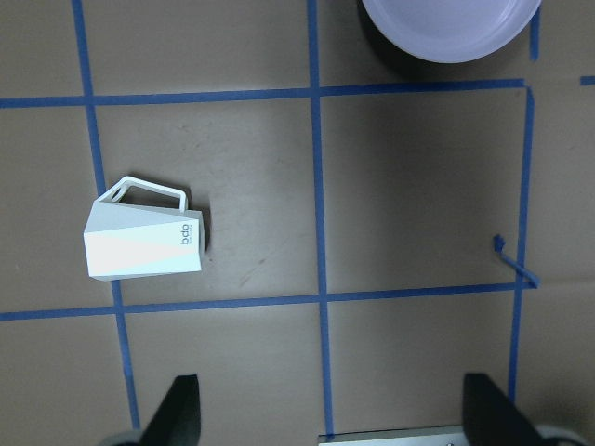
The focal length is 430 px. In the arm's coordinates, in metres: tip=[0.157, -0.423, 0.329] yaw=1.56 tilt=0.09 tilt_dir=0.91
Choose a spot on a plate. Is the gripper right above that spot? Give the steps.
Plate: pixel (447, 32)
Going straight down, the gripper lands at: (290, 225)
Error right in the image ≈ 0.172 m
Error up in the image ≈ 0.206 m
Image right, in the arm's axes = (cos(yaw), sin(yaw)) = (cos(1.56), sin(1.56)) = (0.011, 1.000)
Image up, in the arm's axes = (-sin(yaw), cos(yaw)) = (-1.000, 0.011)
Move = error right × image right + error up × image up = 0.172 × (0.011, 1.000) + 0.206 × (-1.000, 0.011) = (-0.204, 0.174) m
Target = tip + move = (0.157, -0.423) + (-0.204, 0.174) = (-0.047, -0.249) m
Distance to move = √((-0.204)² + 0.174²) = 0.268 m
Lined up (within 0.02 m)? 0.268 ≥ 0.02, so no
